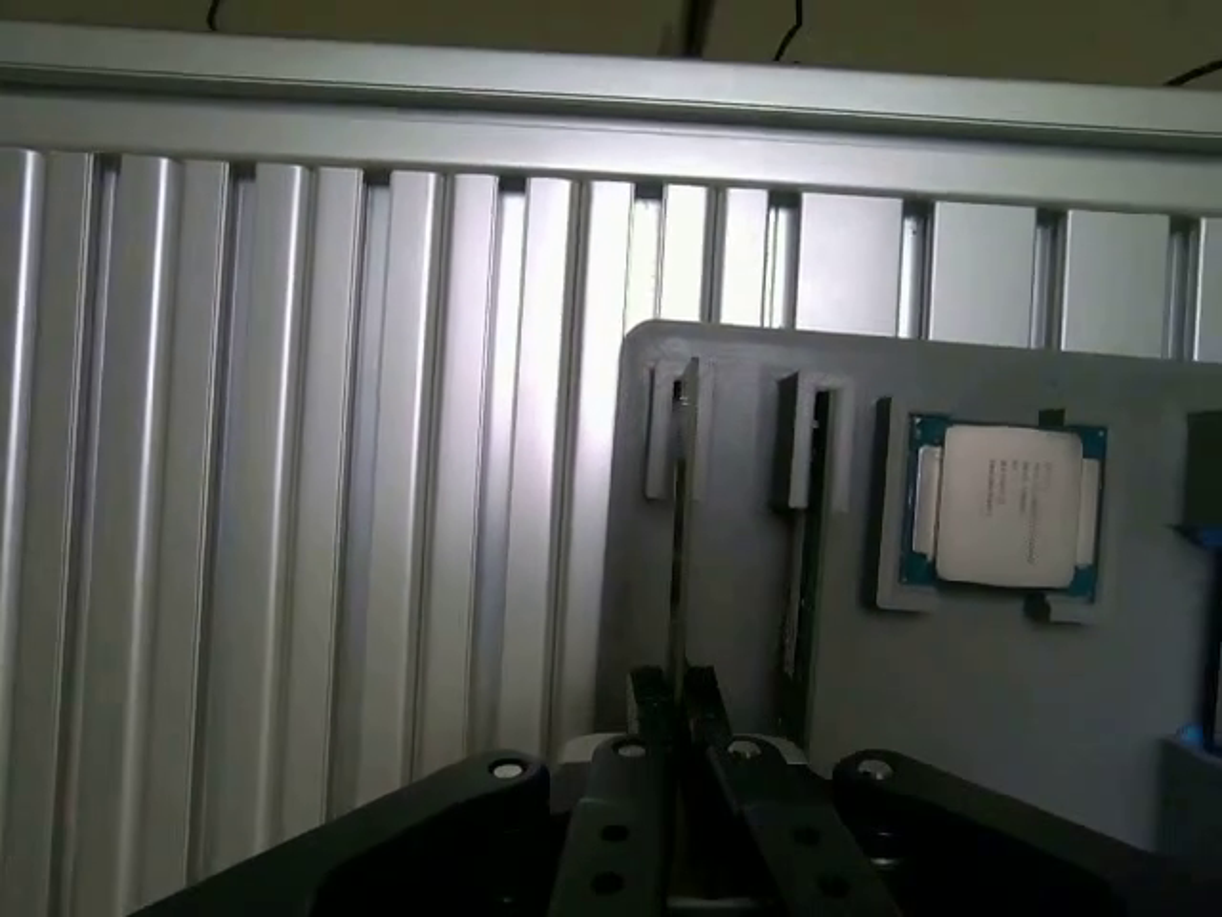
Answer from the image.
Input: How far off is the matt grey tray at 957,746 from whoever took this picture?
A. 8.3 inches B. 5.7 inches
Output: A
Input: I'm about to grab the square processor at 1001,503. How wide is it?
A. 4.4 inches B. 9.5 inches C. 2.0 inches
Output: C
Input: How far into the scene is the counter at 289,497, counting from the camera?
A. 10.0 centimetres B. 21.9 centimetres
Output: B
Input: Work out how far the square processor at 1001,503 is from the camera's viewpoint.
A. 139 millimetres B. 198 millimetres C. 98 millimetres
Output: B
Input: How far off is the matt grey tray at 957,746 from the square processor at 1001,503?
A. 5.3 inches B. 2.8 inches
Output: B
